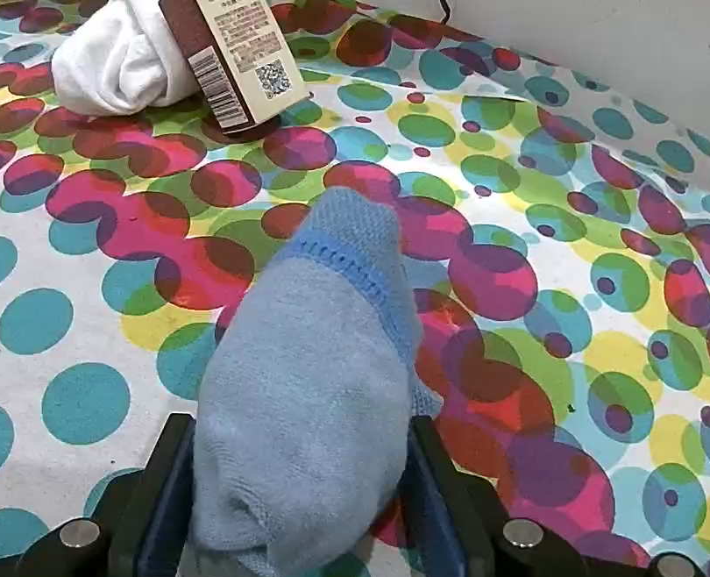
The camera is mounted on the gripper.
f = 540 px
The surface at (40, 429) or the surface at (281, 133), farther from camera?
Answer: the surface at (281, 133)
what depth is the surface at (273, 72) at
Report lengths in mm. A rough figure will do. Say it as you would aloud.
Answer: one hundred eighty-three millimetres
For the surface at (78, 236) and the surface at (4, 550), which is farther from the camera?
Answer: the surface at (78, 236)
Say the depth of the surface at (636, 316). Report lengths in mm. A rough figure will do. Say it as you would aloud.
Answer: one hundred sixty-five millimetres
